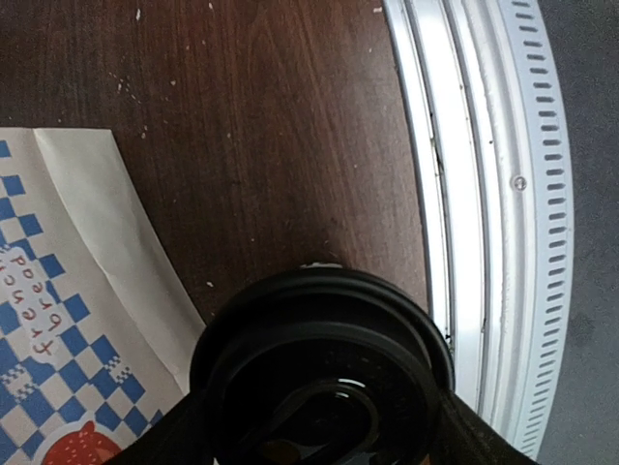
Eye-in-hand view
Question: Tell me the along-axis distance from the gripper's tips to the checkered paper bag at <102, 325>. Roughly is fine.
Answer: 4 cm

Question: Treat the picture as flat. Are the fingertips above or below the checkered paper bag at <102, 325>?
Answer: below

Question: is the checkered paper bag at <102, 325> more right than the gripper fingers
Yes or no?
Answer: no

